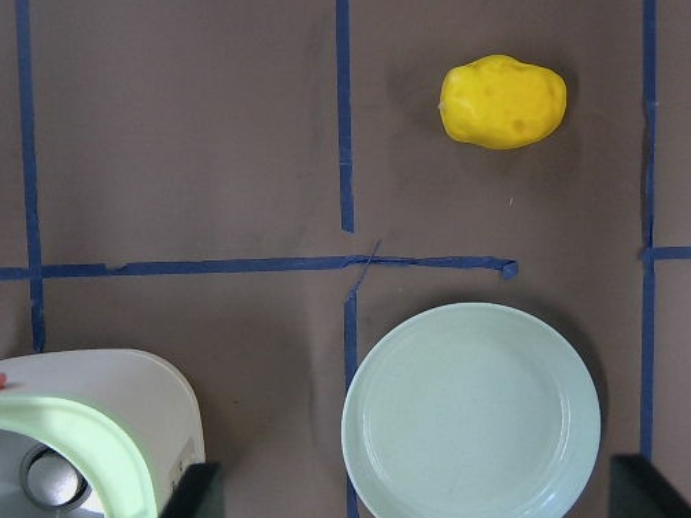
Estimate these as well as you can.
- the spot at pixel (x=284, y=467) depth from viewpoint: 20.4 in
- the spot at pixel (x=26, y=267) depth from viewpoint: 19.9 in
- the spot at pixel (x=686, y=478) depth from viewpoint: 20.2 in
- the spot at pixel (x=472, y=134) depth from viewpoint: 17.6 in
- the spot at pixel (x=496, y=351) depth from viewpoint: 19.6 in
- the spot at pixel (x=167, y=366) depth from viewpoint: 18.8 in
